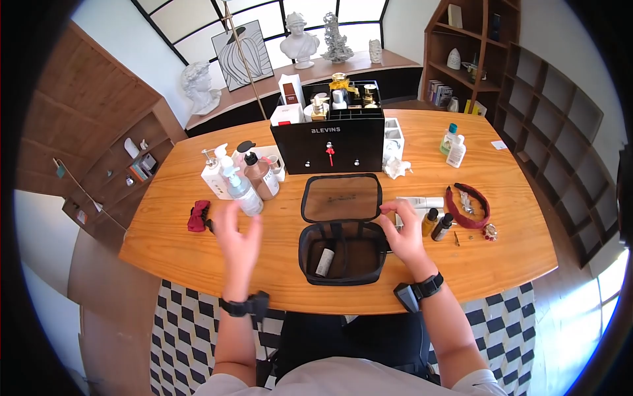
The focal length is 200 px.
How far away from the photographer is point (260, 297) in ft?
1.16

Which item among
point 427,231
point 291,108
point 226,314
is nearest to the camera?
point 226,314

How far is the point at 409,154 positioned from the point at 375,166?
0.513 feet

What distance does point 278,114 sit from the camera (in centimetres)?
50.7

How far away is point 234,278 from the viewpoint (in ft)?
1.10

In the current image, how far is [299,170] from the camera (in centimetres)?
63.1

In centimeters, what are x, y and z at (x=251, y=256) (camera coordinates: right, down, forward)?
(-13.8, 11.3, 35.3)

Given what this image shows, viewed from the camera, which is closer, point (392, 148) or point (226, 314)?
point (226, 314)

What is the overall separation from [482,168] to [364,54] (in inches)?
83.36

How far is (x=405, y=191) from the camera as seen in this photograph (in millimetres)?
556

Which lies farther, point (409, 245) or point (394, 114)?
point (394, 114)

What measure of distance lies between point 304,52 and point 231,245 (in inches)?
93.33

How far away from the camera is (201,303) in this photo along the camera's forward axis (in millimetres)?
1092

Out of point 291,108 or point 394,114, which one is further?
point 394,114

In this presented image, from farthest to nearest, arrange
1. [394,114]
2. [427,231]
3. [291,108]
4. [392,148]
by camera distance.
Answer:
1. [394,114]
2. [392,148]
3. [291,108]
4. [427,231]

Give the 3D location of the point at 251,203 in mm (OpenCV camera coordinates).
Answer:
(-203, 20, 539)

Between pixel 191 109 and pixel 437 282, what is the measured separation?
2349 mm

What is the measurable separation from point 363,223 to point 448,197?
28.7 centimetres

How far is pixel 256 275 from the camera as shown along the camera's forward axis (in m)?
0.48

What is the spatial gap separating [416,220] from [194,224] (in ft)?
2.06

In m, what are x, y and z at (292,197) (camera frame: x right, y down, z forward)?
(-0.098, 0.002, 0.622)

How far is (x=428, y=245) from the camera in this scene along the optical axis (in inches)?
17.60

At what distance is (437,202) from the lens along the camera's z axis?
484 mm
